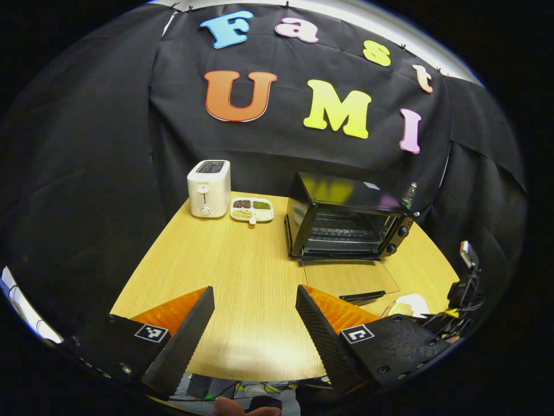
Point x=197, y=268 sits thirty-eight centimetres from the camera.
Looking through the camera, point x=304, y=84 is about sixty-six centimetres away.
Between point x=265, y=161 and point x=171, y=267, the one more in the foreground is point x=171, y=267.
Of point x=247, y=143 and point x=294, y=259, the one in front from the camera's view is point x=294, y=259.
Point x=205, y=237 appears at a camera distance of forty-eight centimetres.
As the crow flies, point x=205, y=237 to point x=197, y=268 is twelve centimetres.
